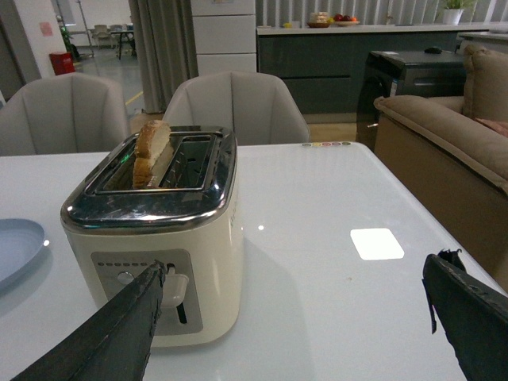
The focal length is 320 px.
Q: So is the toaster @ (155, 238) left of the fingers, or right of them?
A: Left, judging by the image.
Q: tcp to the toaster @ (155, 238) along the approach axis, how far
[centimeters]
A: 12.6 centimeters.
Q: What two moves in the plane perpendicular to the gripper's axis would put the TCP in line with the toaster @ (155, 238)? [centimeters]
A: Move the gripper 8.8 centimeters to the left and 8.9 centimeters down.
